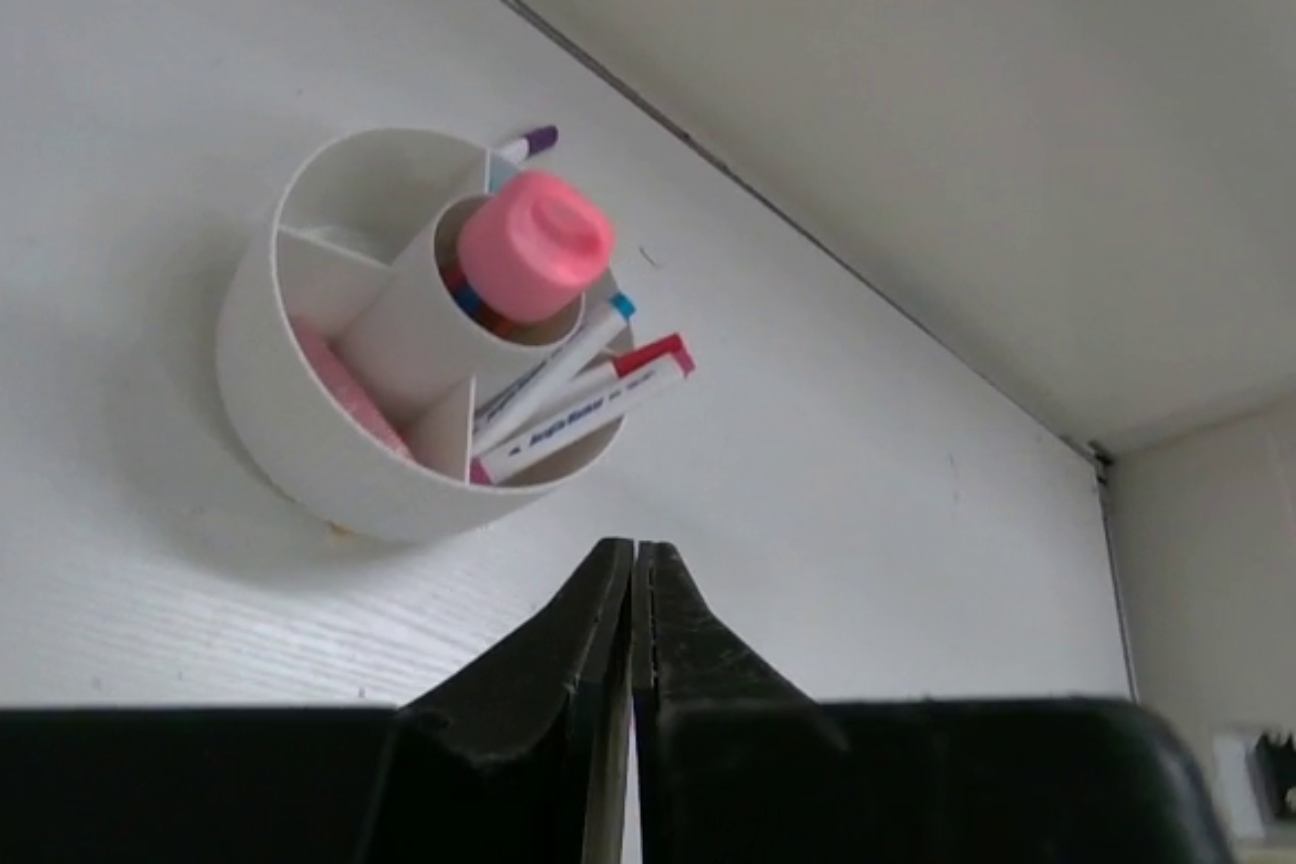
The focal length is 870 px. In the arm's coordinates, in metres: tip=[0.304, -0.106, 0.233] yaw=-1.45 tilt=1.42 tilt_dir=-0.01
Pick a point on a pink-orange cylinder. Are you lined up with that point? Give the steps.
Pink-orange cylinder: pixel (537, 247)
Where the gripper would land, going straight down: (240, 742)
Error right in the image ≈ 0.019 m
Error up in the image ≈ 0.135 m
Image right, in the arm's axes = (cos(yaw), sin(yaw)) = (cos(-1.45), sin(-1.45)) = (0.121, -0.993)
Image up, in the arm's axes = (-sin(yaw), cos(yaw)) = (0.993, 0.121)
Move = error right × image right + error up × image up = 0.019 × (0.121, -0.993) + 0.135 × (0.993, 0.121) = (0.136, -0.003) m
Goal = tip + move = (0.304, -0.106) + (0.136, -0.003) = (0.440, -0.109) m
Length of the move = √(0.136² + (-0.003)²) = 0.136 m
Lined up (within 0.02 m)? 0.136 ≥ 0.02, so no
